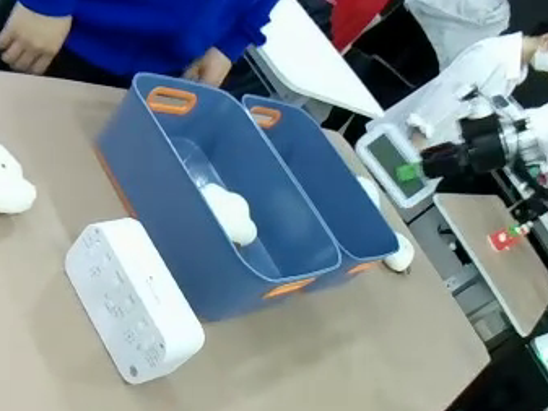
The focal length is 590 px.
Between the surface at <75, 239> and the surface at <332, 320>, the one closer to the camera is the surface at <75, 239>.
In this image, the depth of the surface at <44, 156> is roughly 58 centimetres.
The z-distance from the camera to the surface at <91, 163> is 63 centimetres.
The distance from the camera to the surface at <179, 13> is 80 centimetres.
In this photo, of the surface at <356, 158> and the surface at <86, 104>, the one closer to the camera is the surface at <86, 104>.
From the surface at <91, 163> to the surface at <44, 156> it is 6 centimetres.
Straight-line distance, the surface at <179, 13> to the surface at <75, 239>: 40 centimetres.
